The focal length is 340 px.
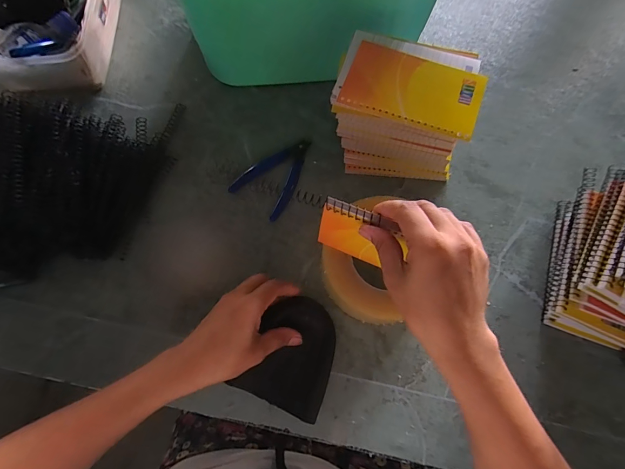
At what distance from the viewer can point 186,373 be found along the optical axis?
0.277 m

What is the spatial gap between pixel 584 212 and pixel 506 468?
0.283 metres

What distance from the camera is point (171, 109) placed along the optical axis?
456mm

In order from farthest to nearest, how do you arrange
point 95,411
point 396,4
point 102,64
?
point 102,64
point 396,4
point 95,411

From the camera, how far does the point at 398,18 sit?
0.398 metres

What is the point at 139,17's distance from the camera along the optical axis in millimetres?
526

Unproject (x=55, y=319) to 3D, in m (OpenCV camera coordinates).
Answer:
(-0.279, 0.092, 0.366)

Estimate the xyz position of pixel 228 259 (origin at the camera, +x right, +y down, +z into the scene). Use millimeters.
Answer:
(-96, 28, 388)

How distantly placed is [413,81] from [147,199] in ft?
1.078

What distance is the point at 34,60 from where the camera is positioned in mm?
403

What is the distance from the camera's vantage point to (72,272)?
0.372 m

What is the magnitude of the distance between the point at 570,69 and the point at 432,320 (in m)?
0.515

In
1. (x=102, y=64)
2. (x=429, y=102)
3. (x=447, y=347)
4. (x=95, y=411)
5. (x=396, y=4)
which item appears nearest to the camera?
(x=447, y=347)

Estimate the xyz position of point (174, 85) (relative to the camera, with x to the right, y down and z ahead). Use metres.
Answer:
(-0.193, -0.208, 0.472)

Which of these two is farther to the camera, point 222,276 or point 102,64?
point 102,64

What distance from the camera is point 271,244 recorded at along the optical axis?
0.398 meters

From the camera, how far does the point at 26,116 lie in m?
0.370

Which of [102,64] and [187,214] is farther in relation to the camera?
[102,64]

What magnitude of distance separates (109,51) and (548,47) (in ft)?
2.152

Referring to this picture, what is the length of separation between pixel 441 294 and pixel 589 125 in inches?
17.30

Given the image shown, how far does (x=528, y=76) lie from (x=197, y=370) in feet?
1.912

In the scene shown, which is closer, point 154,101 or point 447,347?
point 447,347

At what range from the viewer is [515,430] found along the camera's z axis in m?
0.225
